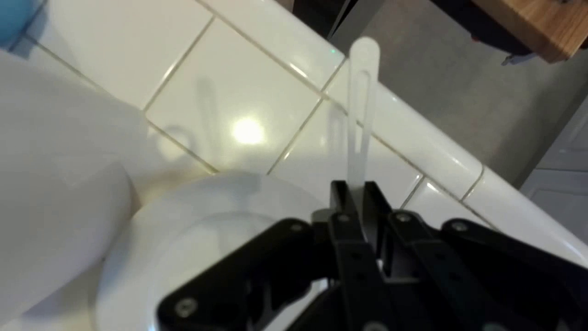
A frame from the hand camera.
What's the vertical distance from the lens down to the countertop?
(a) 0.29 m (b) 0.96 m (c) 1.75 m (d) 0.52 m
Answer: a
